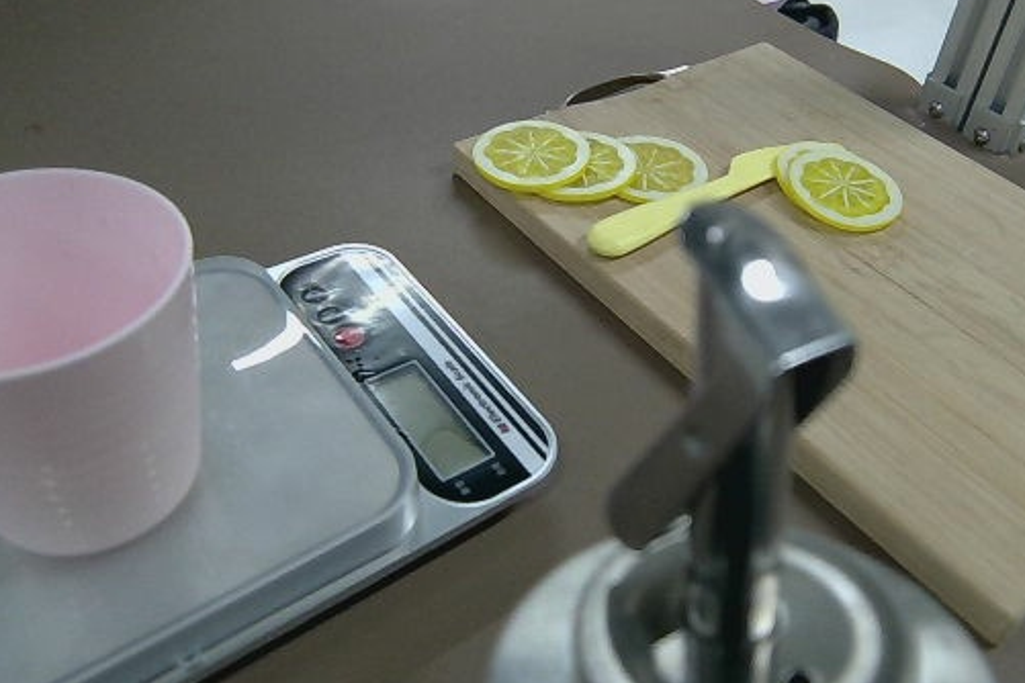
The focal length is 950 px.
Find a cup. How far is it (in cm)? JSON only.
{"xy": [78, 356], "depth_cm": 20.4}
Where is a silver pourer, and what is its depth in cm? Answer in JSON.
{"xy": [721, 647], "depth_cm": 15.3}
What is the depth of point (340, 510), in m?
0.283
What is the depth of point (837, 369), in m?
0.125
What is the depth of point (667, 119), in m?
0.517
